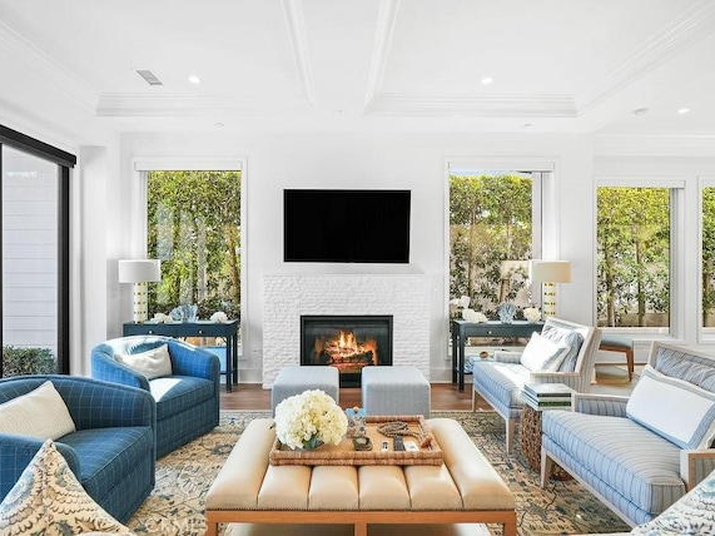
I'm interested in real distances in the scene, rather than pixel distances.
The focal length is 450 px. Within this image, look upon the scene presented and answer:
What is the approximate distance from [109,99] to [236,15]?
2.12m

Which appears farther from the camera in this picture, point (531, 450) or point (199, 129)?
point (199, 129)

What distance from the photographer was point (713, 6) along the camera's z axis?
2802mm

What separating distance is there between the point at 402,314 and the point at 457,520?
3.11m

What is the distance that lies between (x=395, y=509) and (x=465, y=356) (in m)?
3.27

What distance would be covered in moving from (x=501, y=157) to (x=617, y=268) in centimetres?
214

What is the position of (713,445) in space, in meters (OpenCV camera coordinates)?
(1.59, 0.79, 2.08)

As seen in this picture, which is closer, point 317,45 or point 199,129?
point 317,45

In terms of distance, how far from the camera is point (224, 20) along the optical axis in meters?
2.92

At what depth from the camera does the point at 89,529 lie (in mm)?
1028

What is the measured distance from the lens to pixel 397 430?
2.47m

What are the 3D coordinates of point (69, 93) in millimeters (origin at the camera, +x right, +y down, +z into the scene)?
(-2488, -1509, 3848)

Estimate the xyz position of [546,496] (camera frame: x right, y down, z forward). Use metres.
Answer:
(1.08, 1.30, 2.62)

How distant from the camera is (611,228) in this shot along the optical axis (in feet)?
18.9

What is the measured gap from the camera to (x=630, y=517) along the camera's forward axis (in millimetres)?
1994

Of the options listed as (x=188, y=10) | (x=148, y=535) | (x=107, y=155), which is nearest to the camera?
(x=148, y=535)

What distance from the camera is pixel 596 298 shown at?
18.6 ft

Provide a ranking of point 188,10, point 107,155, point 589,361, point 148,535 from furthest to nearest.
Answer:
point 107,155, point 589,361, point 188,10, point 148,535

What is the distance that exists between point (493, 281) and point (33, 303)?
466 cm

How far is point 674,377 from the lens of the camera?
2512mm

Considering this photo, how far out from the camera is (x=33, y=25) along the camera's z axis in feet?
9.73

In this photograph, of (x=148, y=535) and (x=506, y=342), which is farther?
(x=506, y=342)

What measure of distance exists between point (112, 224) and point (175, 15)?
2.61 m
